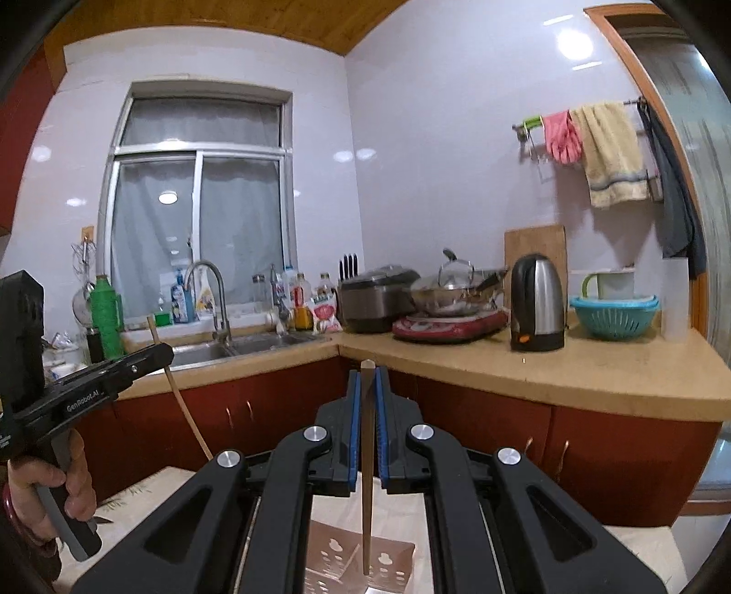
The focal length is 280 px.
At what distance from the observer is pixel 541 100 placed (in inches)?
27.70

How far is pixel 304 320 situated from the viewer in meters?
1.273

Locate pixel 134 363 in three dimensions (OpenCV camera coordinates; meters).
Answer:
(-0.166, 0.039, 0.146)

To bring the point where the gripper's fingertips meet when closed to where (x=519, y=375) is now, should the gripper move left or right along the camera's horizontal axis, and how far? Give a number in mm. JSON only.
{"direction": "right", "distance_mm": 285}

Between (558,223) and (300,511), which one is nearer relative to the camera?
(300,511)

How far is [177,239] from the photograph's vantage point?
4.035 feet

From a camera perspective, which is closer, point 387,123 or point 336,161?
point 387,123

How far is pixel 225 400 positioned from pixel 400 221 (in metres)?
1.189

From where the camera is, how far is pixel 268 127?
1.520 m

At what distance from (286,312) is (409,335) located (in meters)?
0.685

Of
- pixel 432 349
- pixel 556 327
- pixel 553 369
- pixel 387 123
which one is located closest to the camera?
pixel 553 369

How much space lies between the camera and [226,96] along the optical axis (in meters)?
1.247

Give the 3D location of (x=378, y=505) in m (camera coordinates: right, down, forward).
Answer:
(0.020, 0.361, 0.422)

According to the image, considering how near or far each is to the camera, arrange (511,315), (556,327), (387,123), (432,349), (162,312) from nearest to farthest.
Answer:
(556,327) → (511,315) → (432,349) → (162,312) → (387,123)

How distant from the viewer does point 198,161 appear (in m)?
1.191

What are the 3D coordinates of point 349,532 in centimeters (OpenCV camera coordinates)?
(-1.8, 22.3, 21.3)

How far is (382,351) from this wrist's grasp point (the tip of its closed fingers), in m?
0.670

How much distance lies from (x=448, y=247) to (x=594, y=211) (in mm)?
679

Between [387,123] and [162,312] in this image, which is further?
[387,123]

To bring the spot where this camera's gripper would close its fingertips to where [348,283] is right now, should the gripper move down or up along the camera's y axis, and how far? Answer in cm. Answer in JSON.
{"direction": "up", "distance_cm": 13.3}

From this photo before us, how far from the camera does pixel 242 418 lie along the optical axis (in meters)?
0.751

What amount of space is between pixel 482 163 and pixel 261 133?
139.6cm

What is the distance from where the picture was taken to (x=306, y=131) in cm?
148.1

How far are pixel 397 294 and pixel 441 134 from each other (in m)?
0.826

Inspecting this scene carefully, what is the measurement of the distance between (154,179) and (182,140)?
0.316 m

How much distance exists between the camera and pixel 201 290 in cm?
120.7

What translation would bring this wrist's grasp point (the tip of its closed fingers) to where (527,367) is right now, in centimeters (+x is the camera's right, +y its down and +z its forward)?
(32.2, 8.3, 36.2)
